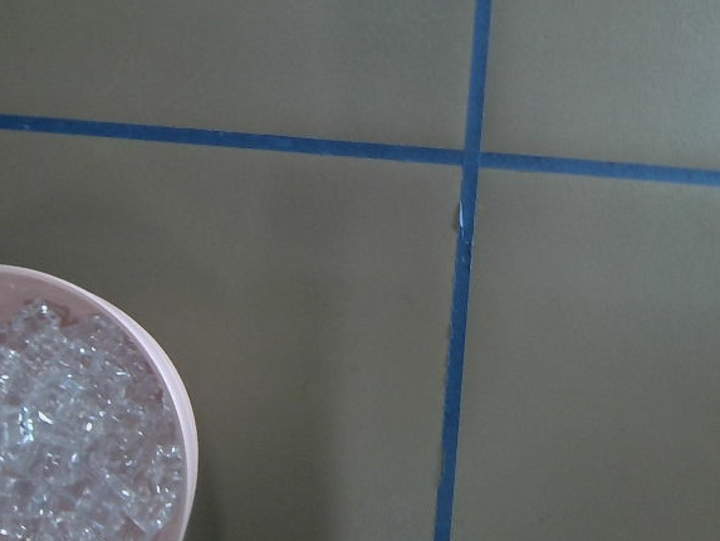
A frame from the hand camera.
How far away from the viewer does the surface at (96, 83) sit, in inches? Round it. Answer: 15 in
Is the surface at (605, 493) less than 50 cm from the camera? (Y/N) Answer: Y
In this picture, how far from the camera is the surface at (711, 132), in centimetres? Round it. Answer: 37 cm
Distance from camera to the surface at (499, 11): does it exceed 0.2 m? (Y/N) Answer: Y
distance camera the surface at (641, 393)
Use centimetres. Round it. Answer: 36 cm
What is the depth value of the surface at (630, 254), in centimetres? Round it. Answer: 36 cm
